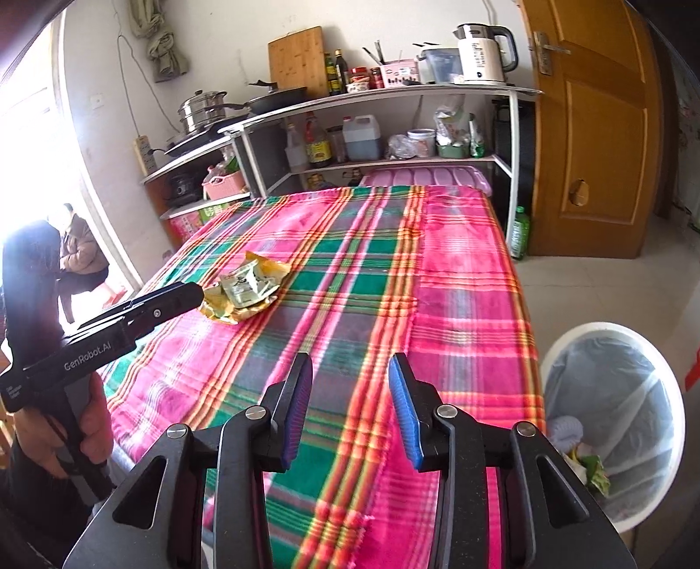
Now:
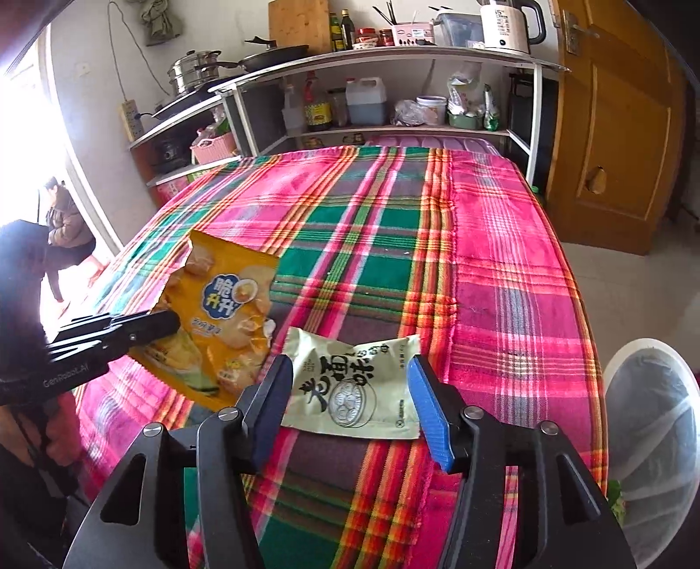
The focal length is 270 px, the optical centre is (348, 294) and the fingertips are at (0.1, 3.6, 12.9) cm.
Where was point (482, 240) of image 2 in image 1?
[441, 257]
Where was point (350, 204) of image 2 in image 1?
[345, 237]
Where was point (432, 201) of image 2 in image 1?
[407, 232]
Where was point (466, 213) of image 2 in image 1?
[432, 238]
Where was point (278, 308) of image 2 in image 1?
[295, 311]
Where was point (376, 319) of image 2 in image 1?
[361, 314]
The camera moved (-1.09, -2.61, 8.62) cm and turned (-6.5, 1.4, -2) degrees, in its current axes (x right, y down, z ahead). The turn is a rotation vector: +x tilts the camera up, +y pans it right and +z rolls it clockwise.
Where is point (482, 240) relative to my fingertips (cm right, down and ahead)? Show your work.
Match in image 1: (441, 257)
Lens distortion: too large to triangulate
Depth ~ 20.3 cm
Right of the camera ~ 11.3 cm
Down from the camera ~ -4.6 cm
From the fingertips = (right, down, depth) - fingertips = (11.3, -4.6, 20.3) - (0.1, 3.6, 12.9) = (11.2, -8.2, 7.4) cm
Between the fingers? no
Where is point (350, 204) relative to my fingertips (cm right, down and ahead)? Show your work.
Match in image 1: (345, 237)
Lens distortion: small
Corrected for the turn = (345, 237) rotated by (6.5, -1.4, 2) degrees = (341, 204)
Disparity in x = 341 - 350 = -9 px, too small to triangulate
Depth ~ 27.2 cm
Right of the camera ~ 0.2 cm
Down from the camera ~ -9.4 cm
From the fingertips = (right, down, depth) - fingertips = (0.2, -9.4, 27.2) - (0.1, 3.6, 12.9) = (0.1, -13.0, 14.3) cm
Between the fingers? no
